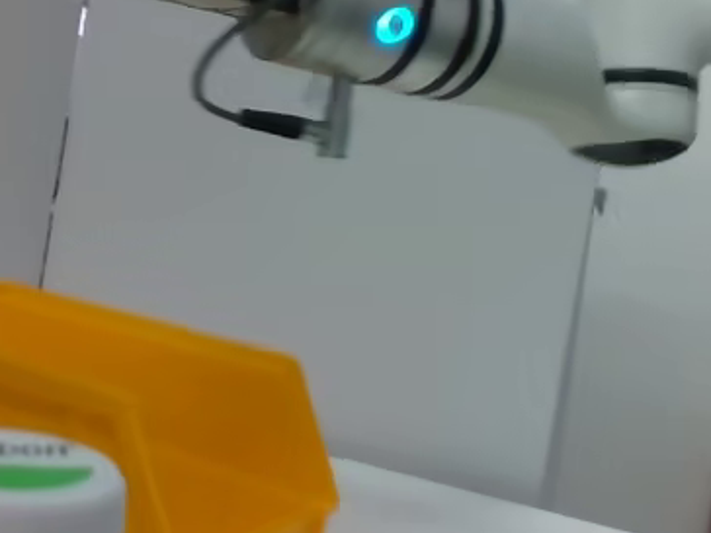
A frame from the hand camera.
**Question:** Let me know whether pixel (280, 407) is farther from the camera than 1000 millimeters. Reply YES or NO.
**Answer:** NO.

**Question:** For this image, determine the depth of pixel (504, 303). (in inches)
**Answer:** Roughly 34.6 inches.

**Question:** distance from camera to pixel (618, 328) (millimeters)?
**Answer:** Roughly 2634 millimeters.

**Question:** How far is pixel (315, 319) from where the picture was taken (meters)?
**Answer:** Roughly 0.904 meters.

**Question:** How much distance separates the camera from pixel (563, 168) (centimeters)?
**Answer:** Roughly 86.6 centimeters.

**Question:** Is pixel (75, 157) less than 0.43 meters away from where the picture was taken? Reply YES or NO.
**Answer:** NO.

